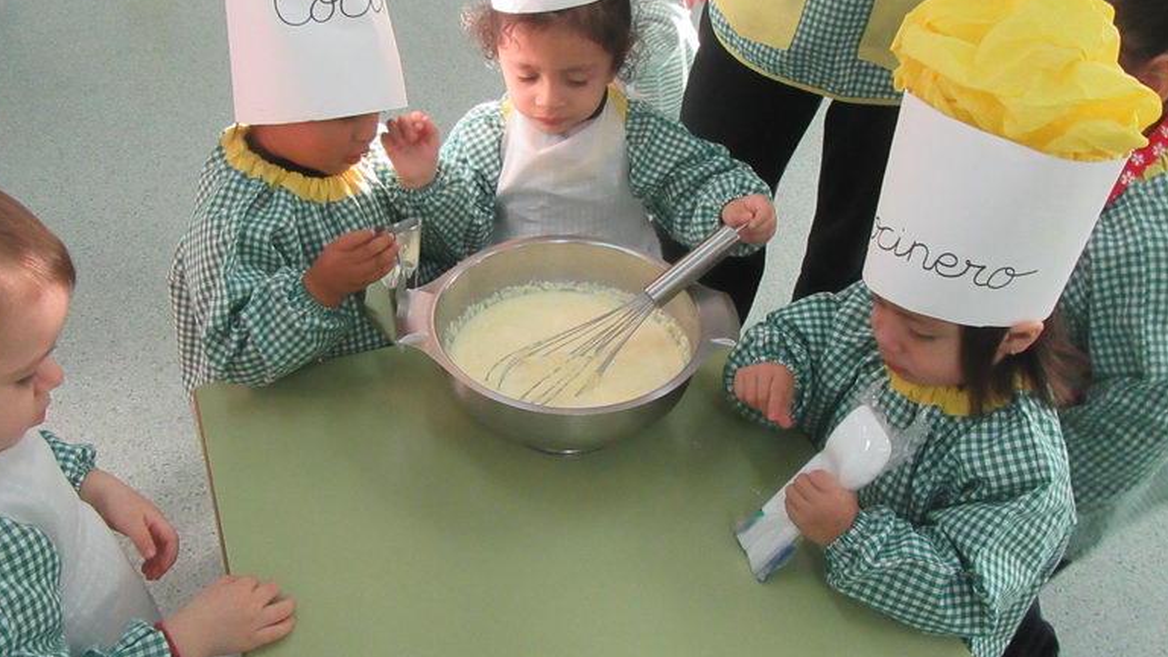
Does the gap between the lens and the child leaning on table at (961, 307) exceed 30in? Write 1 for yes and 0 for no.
1
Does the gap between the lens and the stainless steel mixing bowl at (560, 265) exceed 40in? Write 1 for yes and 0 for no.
1
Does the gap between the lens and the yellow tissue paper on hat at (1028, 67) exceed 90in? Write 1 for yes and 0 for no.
0
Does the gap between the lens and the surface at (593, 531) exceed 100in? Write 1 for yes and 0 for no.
0
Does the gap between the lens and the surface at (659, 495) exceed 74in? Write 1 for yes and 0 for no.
0
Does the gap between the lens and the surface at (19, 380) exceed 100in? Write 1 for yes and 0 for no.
0
